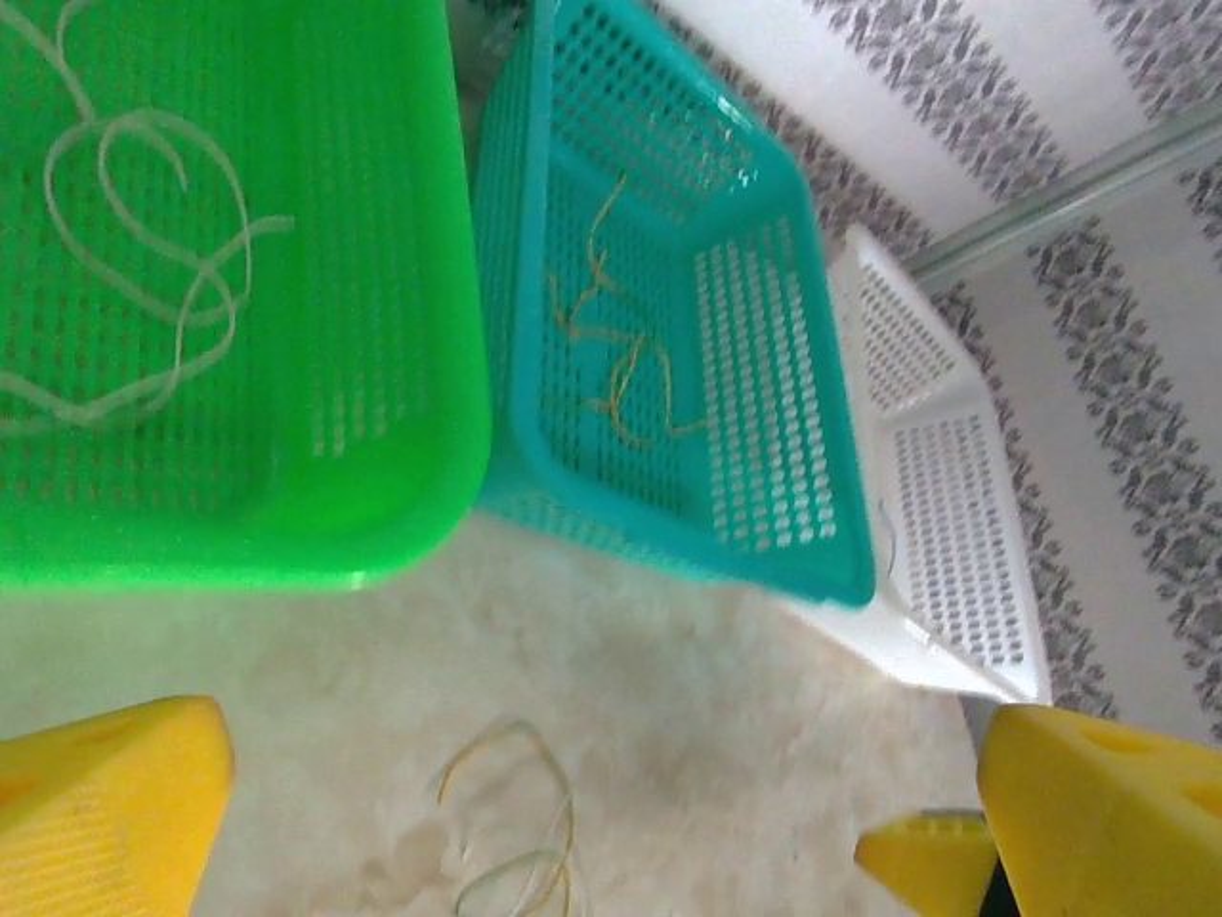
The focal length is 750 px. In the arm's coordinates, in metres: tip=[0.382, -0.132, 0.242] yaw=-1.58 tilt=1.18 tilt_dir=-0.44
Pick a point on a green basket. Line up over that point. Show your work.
Green basket: at (316, 459)
Where the gripper would land: (93, 836)
Offset right in the image ≈ 0.030 m
Offset up in the image ≈ 0.137 m
Image right, in the arm's axes = (cos(yaw), sin(yaw)) = (cos(-1.58), sin(-1.58)) = (-0.009, -1.000)
Image up, in the arm's axes = (-sin(yaw), cos(yaw)) = (1.000, -0.009)
Move = offset right × image right + offset up × image up = 0.030 × (-0.009, -1.000) + 0.137 × (1.000, -0.009) = (0.137, -0.031) m
Goal = tip + move = (0.382, -0.132) + (0.137, -0.031) = (0.519, -0.163) m
Length of the move = √(0.137² + (-0.031)²) = 0.140 m
Lined up before the move (within 0.02 m)? 0.140 ≥ 0.02, so no
